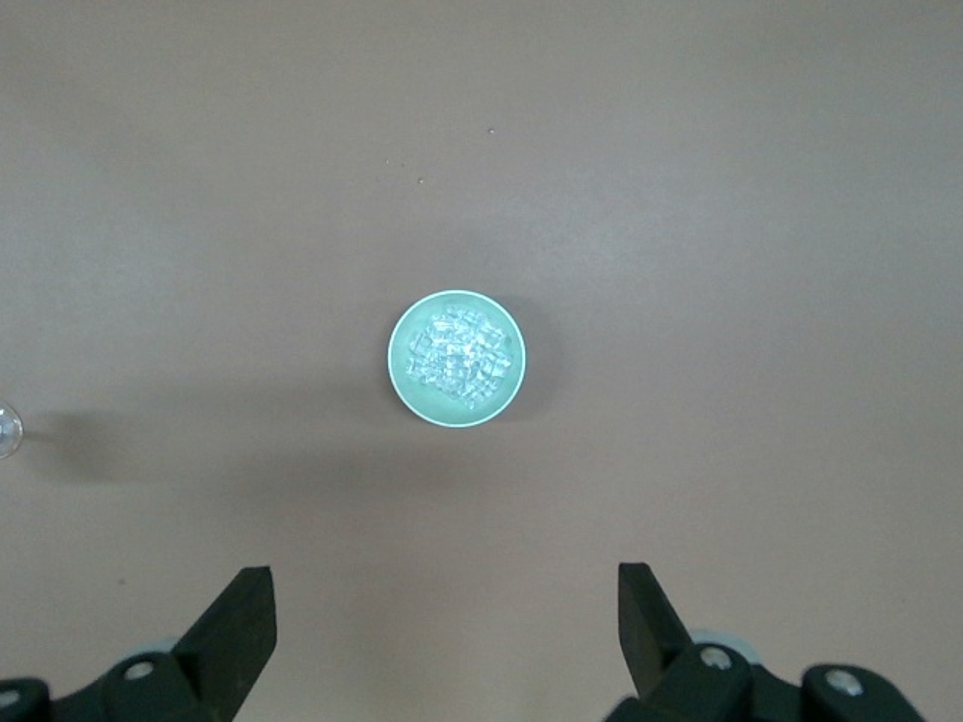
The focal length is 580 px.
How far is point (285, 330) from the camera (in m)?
0.620
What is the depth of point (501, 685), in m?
0.665
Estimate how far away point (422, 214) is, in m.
0.604
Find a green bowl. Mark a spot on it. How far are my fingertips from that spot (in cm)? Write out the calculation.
Where the fingertips would meet: at (446, 575), depth: about 16.4 cm
Green bowl: at (429, 402), depth: about 59.9 cm
Forward = object depth - fingertip depth = 59.9 - 16.4 = 43.5 cm
Right of the fingertips: about -4.6 cm
Down from the fingertips: about -2.0 cm
Distance = sqrt(forward^2 + right^2 + down^2) = sqrt(43.5^2 + (-4.6)^2 + (-2.0)^2) = 43.8 cm
